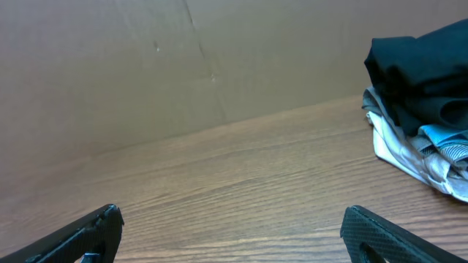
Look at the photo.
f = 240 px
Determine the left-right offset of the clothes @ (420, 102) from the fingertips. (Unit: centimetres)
For the fingers to line up with the clothes @ (420, 102), the hand should shift 20.5 centimetres right.
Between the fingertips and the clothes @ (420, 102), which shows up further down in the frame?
In the frame, the fingertips appear further down.
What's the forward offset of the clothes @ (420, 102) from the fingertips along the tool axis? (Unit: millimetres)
The approach-axis offset between the TCP and the clothes @ (420, 102) is 176 millimetres.
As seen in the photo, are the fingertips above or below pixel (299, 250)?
In the photo, the fingertips are above pixel (299, 250).
